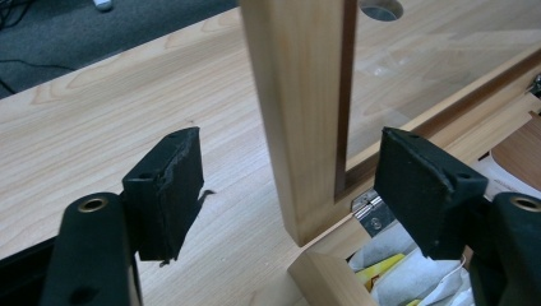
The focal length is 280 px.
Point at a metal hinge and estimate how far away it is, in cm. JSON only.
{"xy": [373, 213], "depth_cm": 12.3}
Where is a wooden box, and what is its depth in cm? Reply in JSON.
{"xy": [458, 50], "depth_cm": 28.5}
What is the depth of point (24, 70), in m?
1.102
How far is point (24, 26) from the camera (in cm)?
121.8
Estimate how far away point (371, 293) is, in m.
0.132
